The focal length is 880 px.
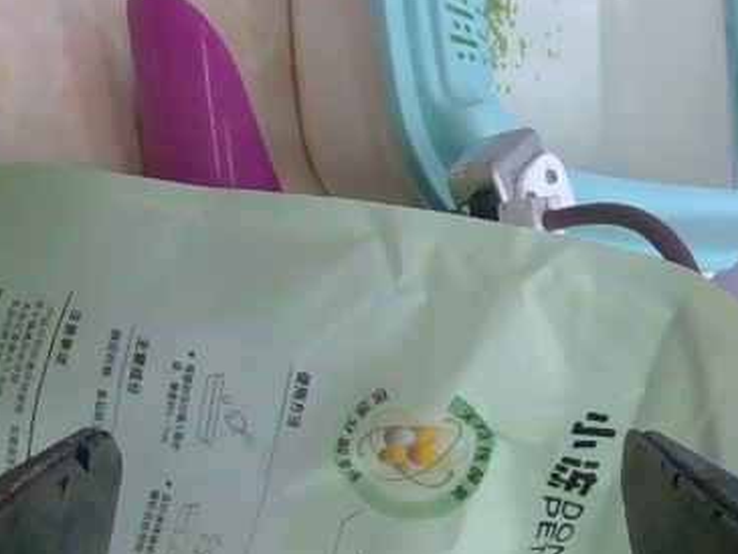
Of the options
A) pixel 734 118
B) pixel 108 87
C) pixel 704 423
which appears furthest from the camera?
pixel 734 118

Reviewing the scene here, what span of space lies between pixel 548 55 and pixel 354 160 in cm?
31.5

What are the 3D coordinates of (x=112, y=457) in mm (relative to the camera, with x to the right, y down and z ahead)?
(-44, 31, 146)

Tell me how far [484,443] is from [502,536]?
0.03m

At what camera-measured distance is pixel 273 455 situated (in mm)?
267

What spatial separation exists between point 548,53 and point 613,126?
0.365ft

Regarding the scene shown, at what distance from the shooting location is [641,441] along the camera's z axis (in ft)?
0.45

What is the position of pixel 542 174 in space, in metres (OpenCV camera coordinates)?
(0.069, -0.040, 0.350)

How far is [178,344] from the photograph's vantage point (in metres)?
0.27

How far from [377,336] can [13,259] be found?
0.407ft

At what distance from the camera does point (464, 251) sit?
25.7 cm

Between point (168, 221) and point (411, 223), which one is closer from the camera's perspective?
point (411, 223)

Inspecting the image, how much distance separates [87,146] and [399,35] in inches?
5.95

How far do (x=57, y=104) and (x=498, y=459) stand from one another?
25.7cm

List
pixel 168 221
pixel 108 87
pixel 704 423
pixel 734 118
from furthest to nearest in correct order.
pixel 734 118 → pixel 108 87 → pixel 168 221 → pixel 704 423

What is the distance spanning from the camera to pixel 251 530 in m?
0.26

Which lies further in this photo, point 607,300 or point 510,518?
point 510,518

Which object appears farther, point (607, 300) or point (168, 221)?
point (168, 221)

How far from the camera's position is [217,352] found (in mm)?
267

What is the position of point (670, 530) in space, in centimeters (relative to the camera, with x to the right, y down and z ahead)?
(4.3, 3.6, 12.3)

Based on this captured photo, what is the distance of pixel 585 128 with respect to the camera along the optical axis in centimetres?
75.5

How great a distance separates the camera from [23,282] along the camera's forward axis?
28.3 cm

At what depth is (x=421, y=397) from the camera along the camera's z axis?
0.845ft
